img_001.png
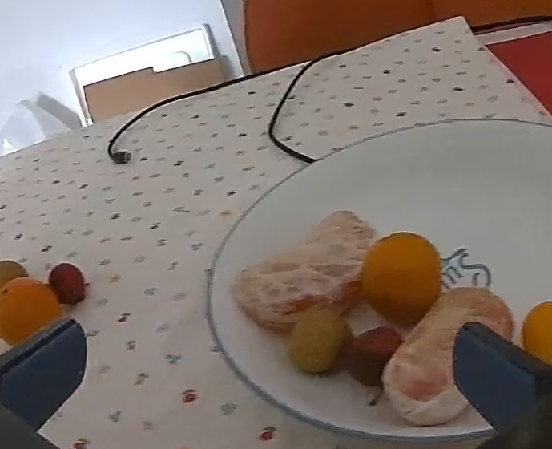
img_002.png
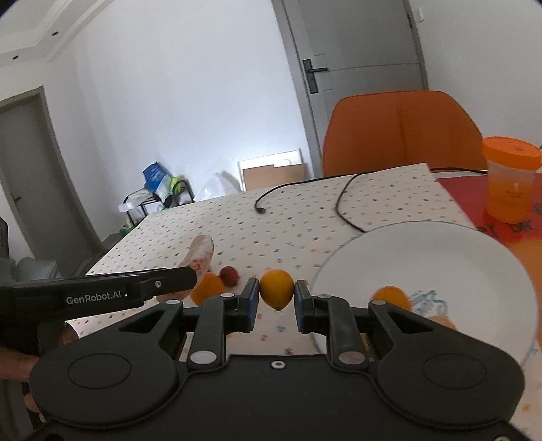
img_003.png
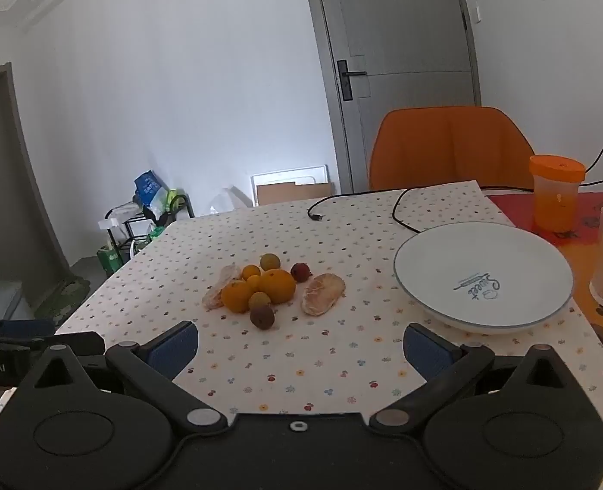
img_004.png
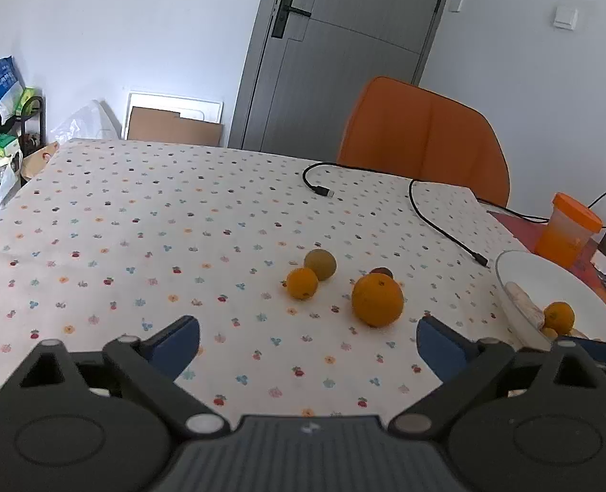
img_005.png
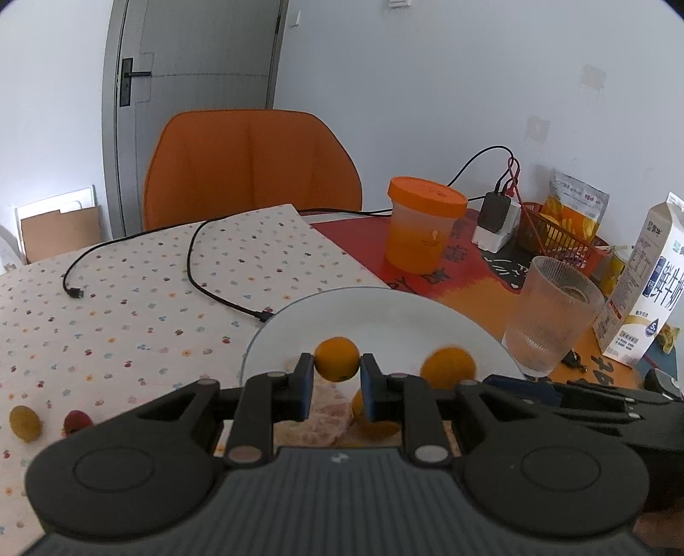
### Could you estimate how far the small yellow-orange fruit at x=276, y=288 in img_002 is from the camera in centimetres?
~12.4 cm

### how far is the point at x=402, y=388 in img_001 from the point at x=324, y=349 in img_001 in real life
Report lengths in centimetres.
~4.2 cm

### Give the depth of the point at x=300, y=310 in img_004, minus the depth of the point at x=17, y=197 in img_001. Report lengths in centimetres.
-23.7 cm

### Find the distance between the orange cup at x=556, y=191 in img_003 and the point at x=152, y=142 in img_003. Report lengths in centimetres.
~209.6 cm

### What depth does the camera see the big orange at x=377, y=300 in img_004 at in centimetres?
~25.4 cm

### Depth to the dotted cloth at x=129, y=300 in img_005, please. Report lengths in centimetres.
~26.2 cm

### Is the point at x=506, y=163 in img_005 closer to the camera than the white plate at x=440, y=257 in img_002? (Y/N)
N

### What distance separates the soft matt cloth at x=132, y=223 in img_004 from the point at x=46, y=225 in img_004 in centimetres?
~8.5 cm

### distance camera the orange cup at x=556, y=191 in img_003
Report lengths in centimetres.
~35.7 cm

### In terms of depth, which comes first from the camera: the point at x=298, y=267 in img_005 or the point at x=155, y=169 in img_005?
the point at x=298, y=267 in img_005

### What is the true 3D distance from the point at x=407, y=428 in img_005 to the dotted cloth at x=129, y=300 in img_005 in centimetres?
~29.4 cm

